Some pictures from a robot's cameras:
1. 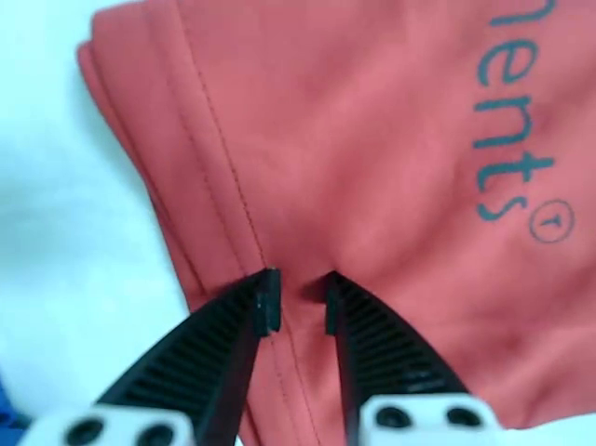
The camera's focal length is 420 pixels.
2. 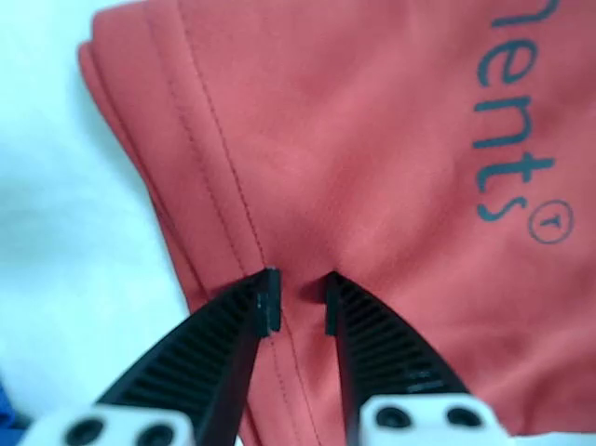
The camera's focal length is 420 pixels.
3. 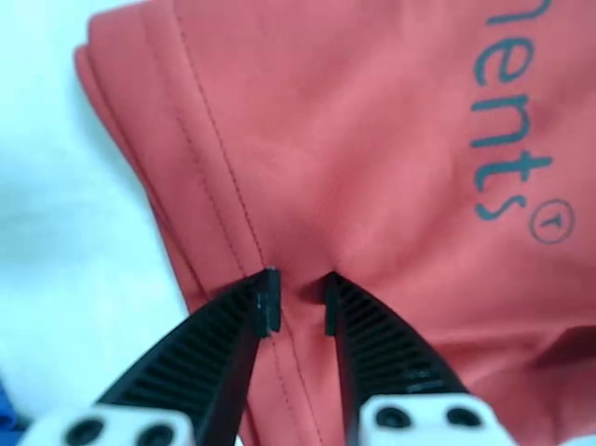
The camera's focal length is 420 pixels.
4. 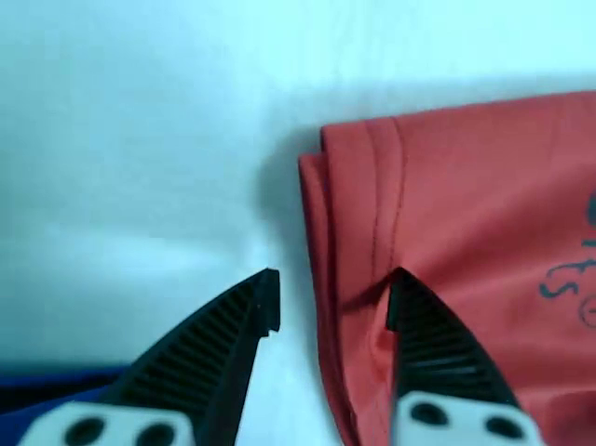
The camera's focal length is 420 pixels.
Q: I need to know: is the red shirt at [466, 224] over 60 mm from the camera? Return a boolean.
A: True
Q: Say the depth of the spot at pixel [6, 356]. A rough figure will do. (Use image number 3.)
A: 130 mm
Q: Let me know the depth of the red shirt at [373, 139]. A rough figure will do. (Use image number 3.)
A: 120 mm
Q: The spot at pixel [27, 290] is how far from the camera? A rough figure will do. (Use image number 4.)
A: 138 mm
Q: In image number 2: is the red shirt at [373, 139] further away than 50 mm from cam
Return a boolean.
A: True
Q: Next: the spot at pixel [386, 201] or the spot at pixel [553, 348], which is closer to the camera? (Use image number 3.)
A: The spot at pixel [386, 201]
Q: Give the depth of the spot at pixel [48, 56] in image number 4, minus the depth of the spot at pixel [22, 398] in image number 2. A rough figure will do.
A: -29 mm
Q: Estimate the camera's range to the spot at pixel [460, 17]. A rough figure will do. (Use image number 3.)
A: 112 mm
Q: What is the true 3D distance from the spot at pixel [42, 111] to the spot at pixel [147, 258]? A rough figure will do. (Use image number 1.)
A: 43 mm
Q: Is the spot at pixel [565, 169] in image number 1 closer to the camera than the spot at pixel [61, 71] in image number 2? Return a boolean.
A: False
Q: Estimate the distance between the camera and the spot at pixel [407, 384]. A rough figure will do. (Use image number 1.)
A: 83 mm
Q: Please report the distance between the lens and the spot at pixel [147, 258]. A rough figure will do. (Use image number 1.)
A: 114 mm
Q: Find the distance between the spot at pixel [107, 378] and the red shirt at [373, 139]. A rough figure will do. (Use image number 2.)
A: 110 mm
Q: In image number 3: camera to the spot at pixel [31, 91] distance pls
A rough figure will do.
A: 102 mm
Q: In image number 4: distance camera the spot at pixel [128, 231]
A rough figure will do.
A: 129 mm
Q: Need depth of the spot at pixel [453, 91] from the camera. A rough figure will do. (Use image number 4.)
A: 113 mm
